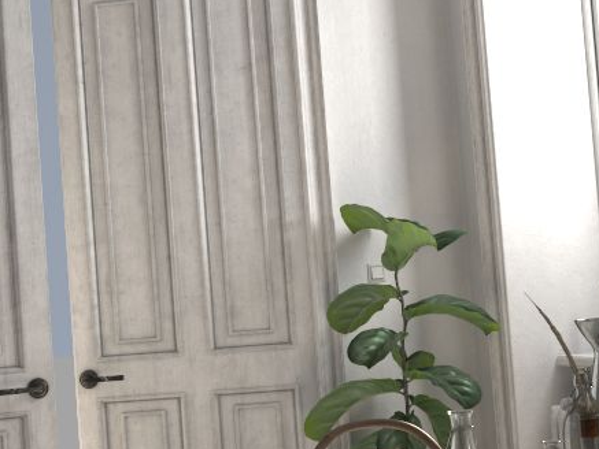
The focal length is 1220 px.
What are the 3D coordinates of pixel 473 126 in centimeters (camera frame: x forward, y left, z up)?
(508, -73, 41)

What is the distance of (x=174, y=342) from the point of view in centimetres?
520

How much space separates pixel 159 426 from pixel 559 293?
1.78m

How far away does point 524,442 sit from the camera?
4910mm

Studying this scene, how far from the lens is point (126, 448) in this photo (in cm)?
520

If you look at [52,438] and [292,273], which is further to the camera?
[292,273]

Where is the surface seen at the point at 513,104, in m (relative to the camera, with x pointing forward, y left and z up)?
(5.03, -0.89, 0.50)

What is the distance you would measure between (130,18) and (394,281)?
1609mm

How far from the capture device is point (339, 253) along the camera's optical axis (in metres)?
5.15

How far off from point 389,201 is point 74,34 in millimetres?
1542

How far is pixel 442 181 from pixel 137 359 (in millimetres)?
1522

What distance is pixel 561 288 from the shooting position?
5013mm

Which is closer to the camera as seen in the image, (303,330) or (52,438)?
(52,438)

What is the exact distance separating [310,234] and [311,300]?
0.28 metres

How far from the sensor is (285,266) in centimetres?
515

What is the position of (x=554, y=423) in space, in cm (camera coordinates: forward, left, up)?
(479, -102, -80)

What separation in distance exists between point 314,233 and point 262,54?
2.64 ft

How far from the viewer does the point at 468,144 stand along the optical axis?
5239 mm

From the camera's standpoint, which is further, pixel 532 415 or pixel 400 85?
pixel 400 85

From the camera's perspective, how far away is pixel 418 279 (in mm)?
5239

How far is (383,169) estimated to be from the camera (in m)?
5.24
